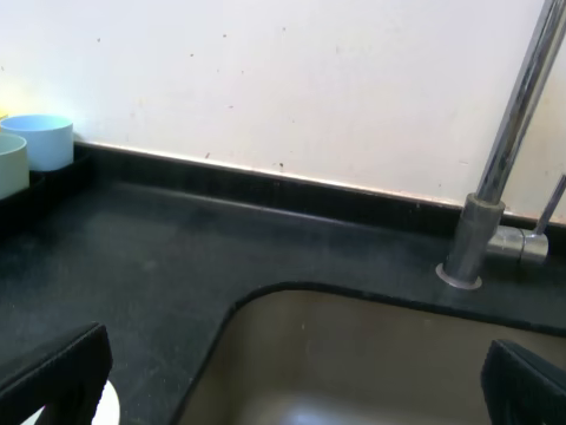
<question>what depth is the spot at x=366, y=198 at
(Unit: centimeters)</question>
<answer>Looks like 47.8 cm.</answer>
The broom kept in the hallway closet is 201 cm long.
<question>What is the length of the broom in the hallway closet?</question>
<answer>The broom in the hallway closet is 201 cm long.</answer>
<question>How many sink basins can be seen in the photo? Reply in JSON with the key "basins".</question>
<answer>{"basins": 1}</answer>
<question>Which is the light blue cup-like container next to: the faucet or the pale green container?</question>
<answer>The light blue container is next to the pale green container.</answer>
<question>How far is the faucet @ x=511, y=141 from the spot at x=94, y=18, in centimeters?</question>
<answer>Looks like 48.0 cm.</answer>
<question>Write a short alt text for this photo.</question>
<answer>Gripper over a dark countertop with a sink</answer>
